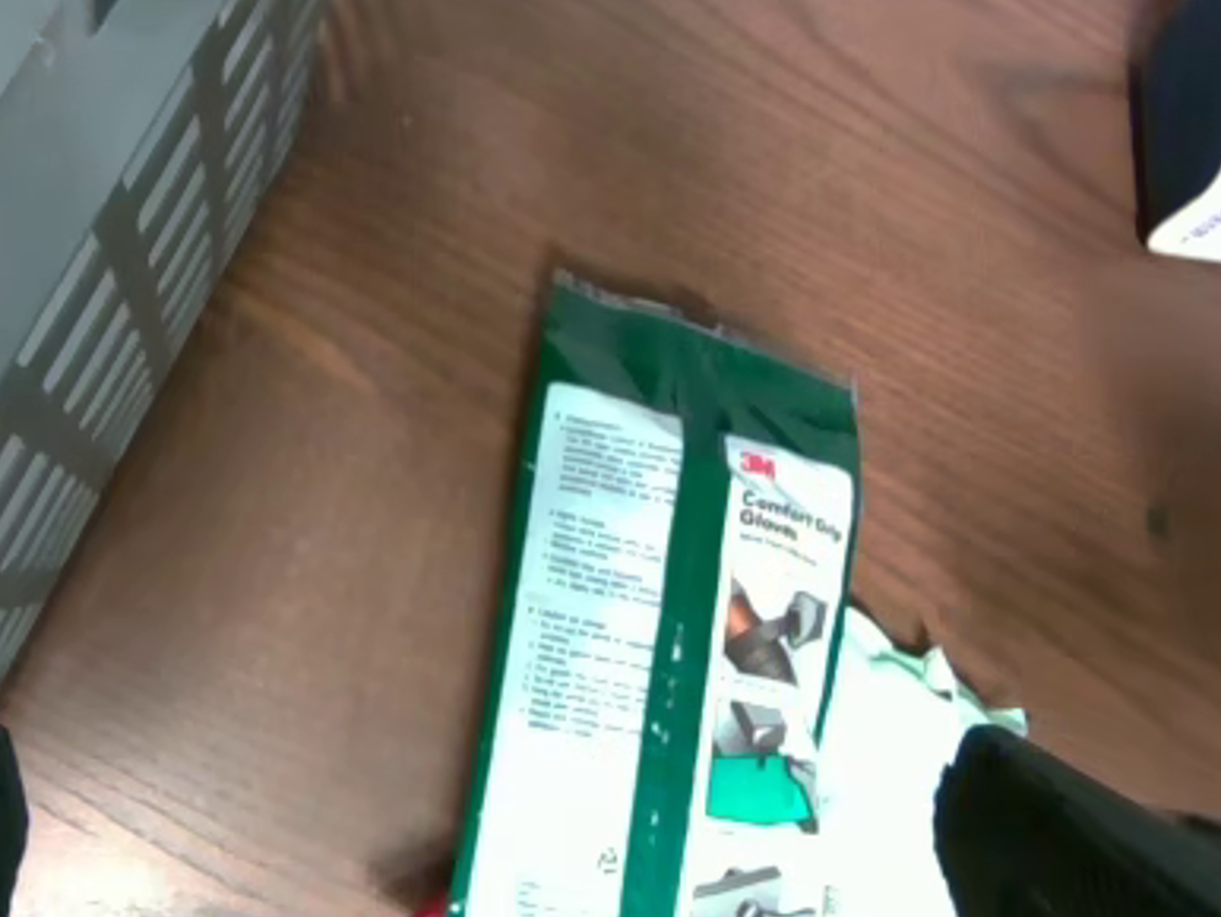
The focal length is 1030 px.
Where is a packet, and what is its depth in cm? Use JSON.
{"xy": [637, 880], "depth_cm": 32.6}
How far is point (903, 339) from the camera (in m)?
0.434
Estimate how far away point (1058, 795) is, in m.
0.077
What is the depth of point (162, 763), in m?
0.357
